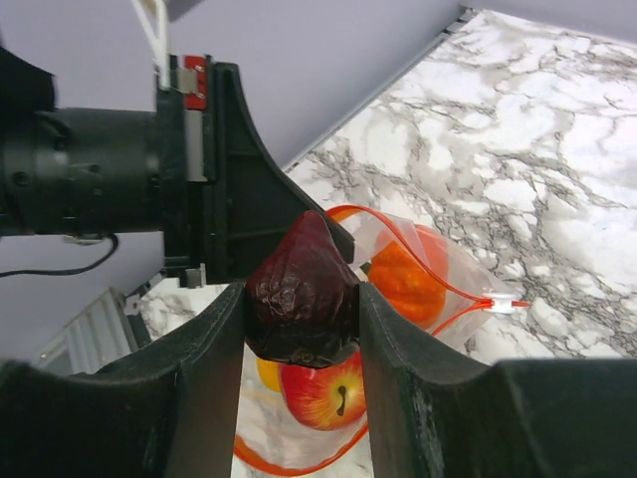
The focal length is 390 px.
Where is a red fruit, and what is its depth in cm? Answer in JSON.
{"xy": [302, 308], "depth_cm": 13.1}
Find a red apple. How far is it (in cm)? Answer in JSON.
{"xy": [325, 397], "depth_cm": 25.5}
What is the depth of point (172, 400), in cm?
7.0
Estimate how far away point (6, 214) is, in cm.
15.4
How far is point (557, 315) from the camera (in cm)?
35.9
